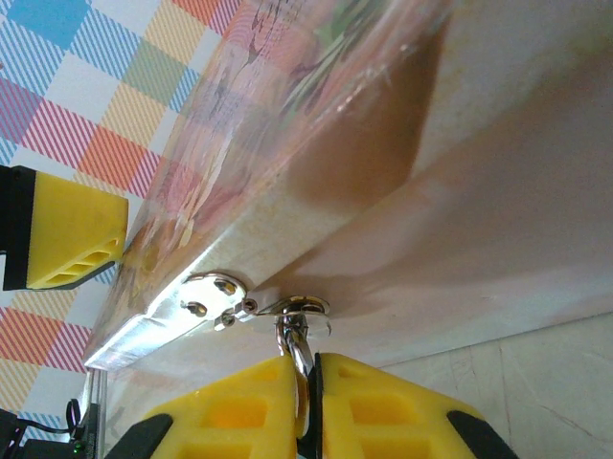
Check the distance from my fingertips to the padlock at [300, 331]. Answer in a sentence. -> Right now, the padlock at [300, 331] is 12 mm from the gripper tips.
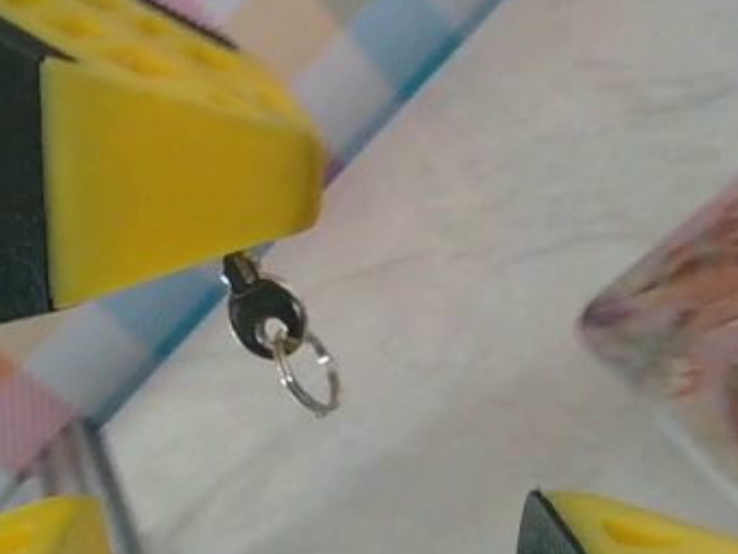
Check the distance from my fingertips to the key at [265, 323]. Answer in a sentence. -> Right now, the key at [265, 323] is 51 mm from the gripper tips.
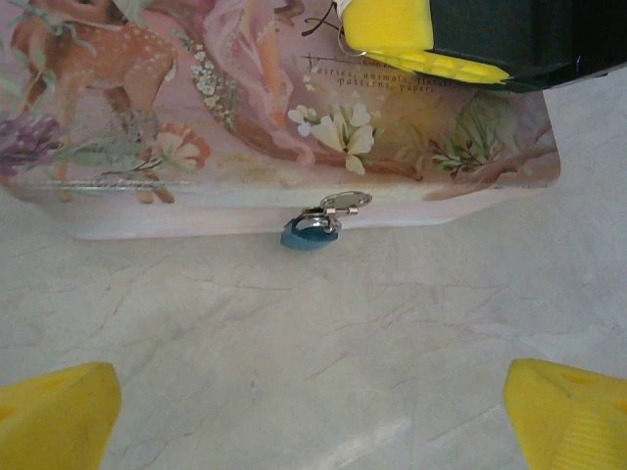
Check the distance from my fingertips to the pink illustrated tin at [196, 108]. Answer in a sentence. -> Right now, the pink illustrated tin at [196, 108] is 99 mm from the gripper tips.
